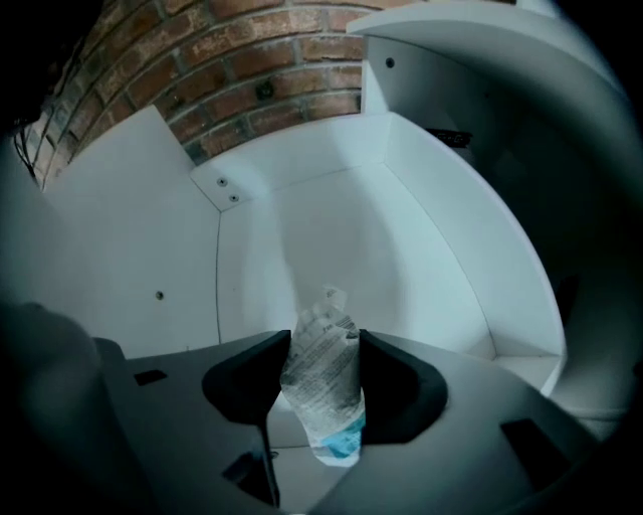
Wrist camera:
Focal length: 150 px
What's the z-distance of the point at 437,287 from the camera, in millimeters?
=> Close to 134 millimeters.
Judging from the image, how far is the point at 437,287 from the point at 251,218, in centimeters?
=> Best guess: 24.0 centimeters.
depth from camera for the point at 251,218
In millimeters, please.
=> That's 196 millimeters.
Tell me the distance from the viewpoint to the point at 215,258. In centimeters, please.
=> Depth: 17.7 centimeters.
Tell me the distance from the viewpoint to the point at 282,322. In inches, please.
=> Maybe 5.6 inches.
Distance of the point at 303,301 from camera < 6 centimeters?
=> No
